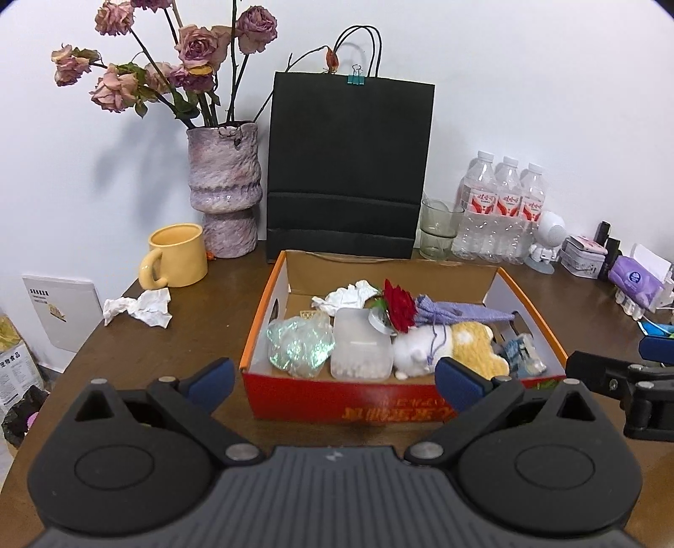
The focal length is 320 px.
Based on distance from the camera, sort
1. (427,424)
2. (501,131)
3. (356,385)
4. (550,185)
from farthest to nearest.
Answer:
(550,185)
(501,131)
(427,424)
(356,385)

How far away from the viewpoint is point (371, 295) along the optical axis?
1.352 feet

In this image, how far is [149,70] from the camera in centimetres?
35.7

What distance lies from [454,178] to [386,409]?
1.614 feet

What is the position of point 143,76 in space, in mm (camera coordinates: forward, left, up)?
(357, 309, 334)

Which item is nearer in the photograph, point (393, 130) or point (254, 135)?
point (393, 130)

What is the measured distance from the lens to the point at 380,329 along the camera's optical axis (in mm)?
330

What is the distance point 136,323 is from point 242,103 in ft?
1.386

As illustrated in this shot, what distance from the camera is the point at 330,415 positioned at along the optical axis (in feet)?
0.868

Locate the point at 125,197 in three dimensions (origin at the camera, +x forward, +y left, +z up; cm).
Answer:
(58.9, 48.2, 19.6)

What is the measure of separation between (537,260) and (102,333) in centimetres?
83.4

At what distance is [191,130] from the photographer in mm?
424

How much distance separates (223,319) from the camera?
15.83 inches

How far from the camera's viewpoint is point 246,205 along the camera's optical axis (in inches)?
19.64

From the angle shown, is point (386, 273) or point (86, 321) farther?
point (86, 321)

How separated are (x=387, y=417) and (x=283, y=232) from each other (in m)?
0.351

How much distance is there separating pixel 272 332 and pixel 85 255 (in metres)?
0.723

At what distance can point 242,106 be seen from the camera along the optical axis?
50.3cm

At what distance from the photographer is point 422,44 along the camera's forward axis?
1.432 feet

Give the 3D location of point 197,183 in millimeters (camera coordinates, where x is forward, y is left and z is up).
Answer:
(463, 224, 162)

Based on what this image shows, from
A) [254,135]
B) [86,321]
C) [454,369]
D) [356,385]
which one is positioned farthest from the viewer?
[86,321]

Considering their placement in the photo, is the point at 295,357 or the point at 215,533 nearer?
the point at 215,533

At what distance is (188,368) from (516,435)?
1.124 ft
